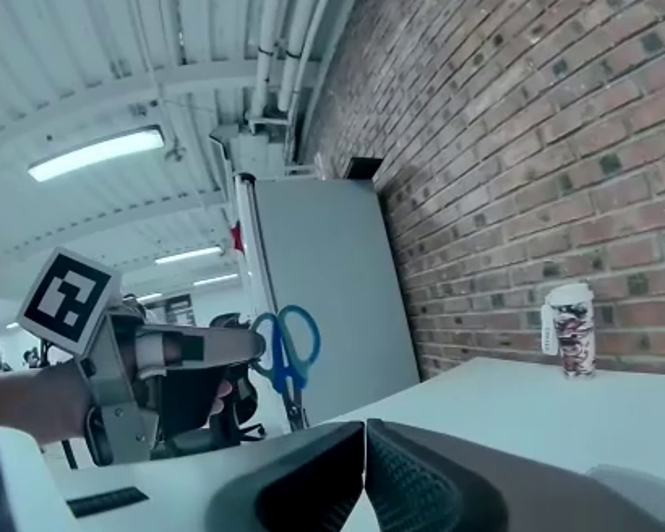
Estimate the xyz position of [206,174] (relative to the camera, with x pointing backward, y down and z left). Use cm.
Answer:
(-282.8, -111.6, 151.3)

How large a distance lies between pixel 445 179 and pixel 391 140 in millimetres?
350

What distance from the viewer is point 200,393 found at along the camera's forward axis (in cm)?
19.0

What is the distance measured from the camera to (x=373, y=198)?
994mm

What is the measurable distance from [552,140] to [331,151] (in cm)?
136.8

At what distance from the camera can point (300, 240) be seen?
0.866 meters

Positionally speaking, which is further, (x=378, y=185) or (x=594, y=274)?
(x=378, y=185)

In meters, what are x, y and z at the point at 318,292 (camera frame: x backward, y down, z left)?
(-0.841, 0.091, 0.048)

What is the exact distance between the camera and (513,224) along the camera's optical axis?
1.664 ft

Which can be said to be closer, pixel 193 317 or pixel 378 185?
pixel 378 185

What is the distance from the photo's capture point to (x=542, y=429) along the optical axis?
23.3 centimetres

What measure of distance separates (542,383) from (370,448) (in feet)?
1.662

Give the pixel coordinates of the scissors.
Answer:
(286, 349)

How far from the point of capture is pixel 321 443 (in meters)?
0.076

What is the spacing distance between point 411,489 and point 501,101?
741mm

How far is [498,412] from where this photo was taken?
32.3 centimetres

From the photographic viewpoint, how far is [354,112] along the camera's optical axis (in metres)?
1.203
